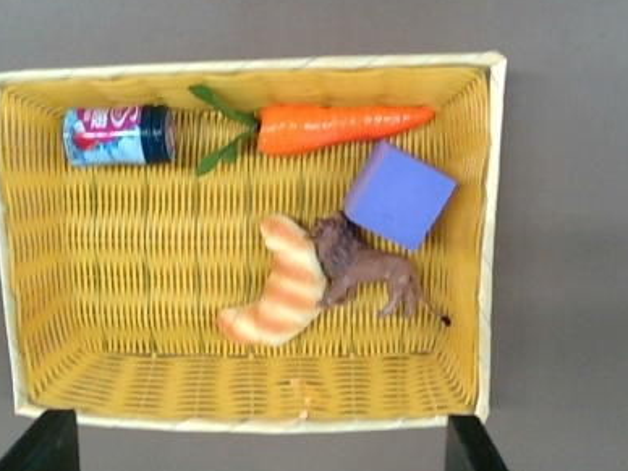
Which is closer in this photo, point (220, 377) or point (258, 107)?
point (258, 107)

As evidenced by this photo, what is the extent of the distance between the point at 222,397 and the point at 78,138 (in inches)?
9.43

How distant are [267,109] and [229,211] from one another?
0.321ft

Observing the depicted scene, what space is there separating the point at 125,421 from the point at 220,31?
12.84 inches

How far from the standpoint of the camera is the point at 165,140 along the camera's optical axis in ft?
1.577

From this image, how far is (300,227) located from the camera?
20.47 inches

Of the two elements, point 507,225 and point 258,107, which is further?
point 507,225

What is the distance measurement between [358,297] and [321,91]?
0.583 feet

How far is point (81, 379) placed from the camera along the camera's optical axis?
0.545 meters

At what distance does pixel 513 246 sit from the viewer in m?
0.538

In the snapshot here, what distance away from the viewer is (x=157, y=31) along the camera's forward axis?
1.661ft

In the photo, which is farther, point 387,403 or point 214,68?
point 387,403

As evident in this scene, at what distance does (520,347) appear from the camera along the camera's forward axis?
558 mm

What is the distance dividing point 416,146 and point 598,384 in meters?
0.270

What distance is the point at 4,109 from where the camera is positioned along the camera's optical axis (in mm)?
466

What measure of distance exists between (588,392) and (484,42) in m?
0.321

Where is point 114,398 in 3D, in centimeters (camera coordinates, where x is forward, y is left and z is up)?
(52.8, 16.7, -13.6)

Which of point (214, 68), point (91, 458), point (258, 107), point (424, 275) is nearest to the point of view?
point (214, 68)

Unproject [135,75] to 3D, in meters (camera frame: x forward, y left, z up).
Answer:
(0.450, 0.131, 0.117)

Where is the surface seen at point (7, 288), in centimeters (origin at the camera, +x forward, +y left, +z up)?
(49.8, 24.4, -4.2)

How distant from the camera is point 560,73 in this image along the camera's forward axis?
50.4 centimetres

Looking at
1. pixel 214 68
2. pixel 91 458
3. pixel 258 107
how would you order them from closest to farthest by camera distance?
pixel 214 68 < pixel 258 107 < pixel 91 458

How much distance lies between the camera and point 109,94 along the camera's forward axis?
474 mm
